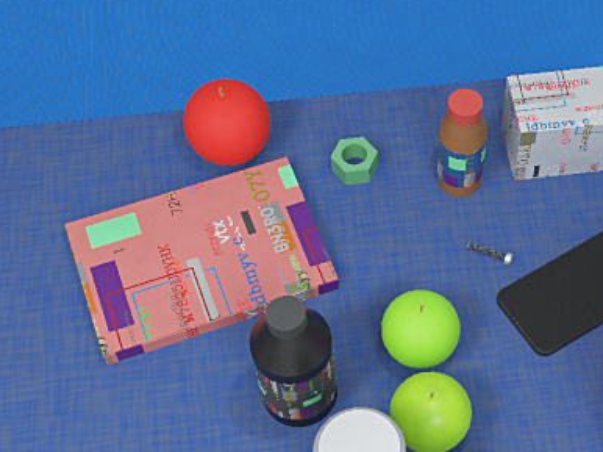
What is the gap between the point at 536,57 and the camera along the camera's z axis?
6.999 feet

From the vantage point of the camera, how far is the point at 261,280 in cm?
98.8

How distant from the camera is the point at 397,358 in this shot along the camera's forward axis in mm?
920

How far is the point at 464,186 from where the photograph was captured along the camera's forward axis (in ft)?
3.372

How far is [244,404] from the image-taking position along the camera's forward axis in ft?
3.081

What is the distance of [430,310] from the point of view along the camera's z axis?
90.6cm

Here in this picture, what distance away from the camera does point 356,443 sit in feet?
2.563
